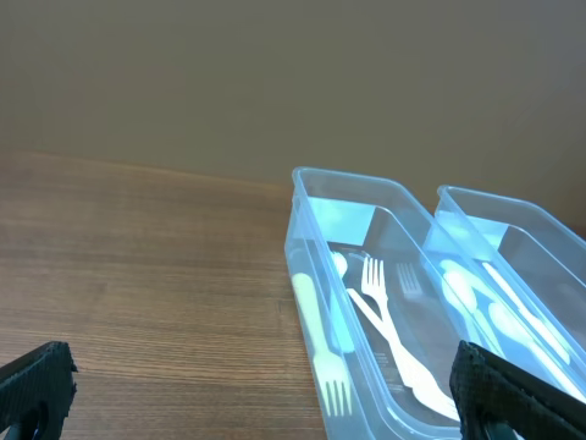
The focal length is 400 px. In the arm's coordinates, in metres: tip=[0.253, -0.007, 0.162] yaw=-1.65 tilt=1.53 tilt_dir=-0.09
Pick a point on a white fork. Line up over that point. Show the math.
White fork: at (419, 380)
Going straight down, the gripper lands: below the image
Gap right in the image ≈ 0.167 m
Gap up in the image ≈ 0.160 m
Image right, in the arm's axes = (cos(yaw), sin(yaw)) = (cos(-1.65), sin(-1.65)) = (-0.079, -0.997)
Image up, in the arm's axes = (-sin(yaw), cos(yaw)) = (0.997, -0.079)
Move = gap right * image right + gap up * image up = 0.167 * (-0.079, -0.997) + 0.160 * (0.997, -0.079) = (0.146, -0.179) m
Target = tip + move = (0.253, -0.007) + (0.146, -0.179) = (0.399, -0.186) m
Length of the move = sqrt(0.146^2 + (-0.179)^2) = 0.231 m
Lined up before the move (within 0.02 m)? 0.231 >= 0.02, so no
